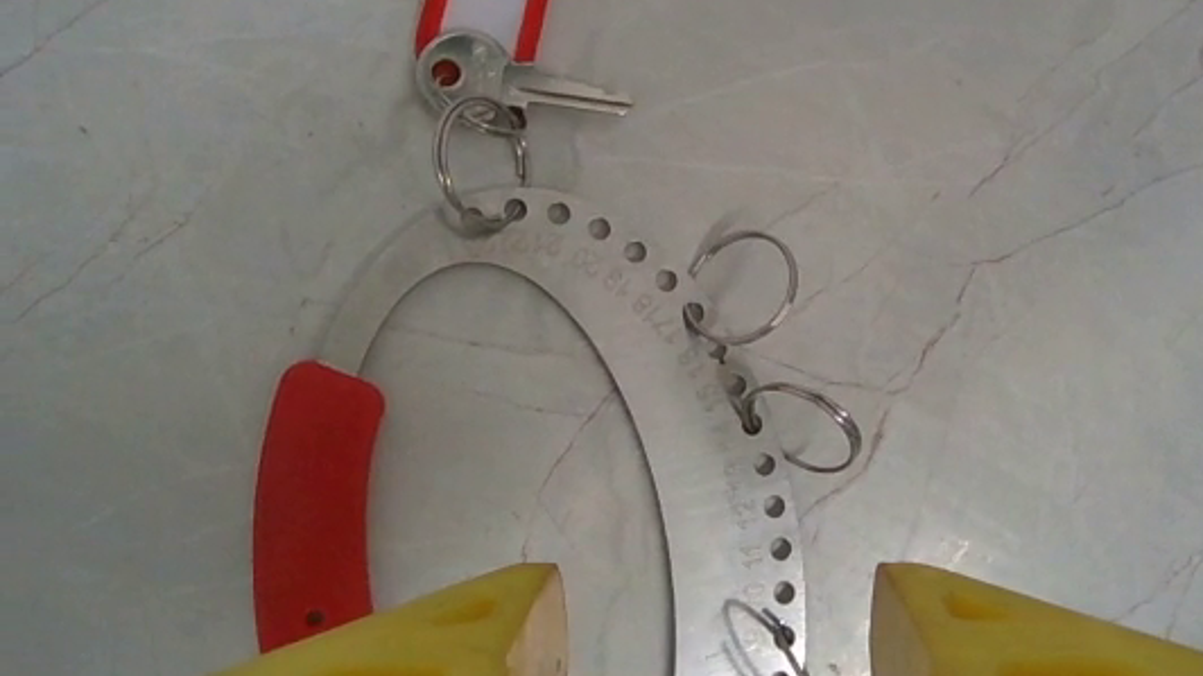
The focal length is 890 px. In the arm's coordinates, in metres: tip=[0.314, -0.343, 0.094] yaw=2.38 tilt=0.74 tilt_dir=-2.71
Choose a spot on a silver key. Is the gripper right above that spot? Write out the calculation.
Silver key: at (464, 64)
Spot straight below the gripper: (586, 556)
Error right in the image ≈ -0.027 m
Error up in the image ≈ 0.090 m
Image right, in the arm's axes = (cos(yaw), sin(yaw)) = (cos(2.38), sin(2.38)) = (-0.724, 0.690)
Image up, in the arm's axes = (-sin(yaw), cos(yaw)) = (-0.690, -0.724)
Move = error right · image right + error up · image up = -0.027 · (-0.724, 0.690) + 0.090 · (-0.690, -0.724) = (-0.043, -0.084) m
Target = tip + move = (0.314, -0.343) + (-0.043, -0.084) = (0.271, -0.427) m
Distance to move = √((-0.043)² + (-0.084)²) = 0.094 m
Lined up (within 0.02 m)? 0.094 ≥ 0.02, so no
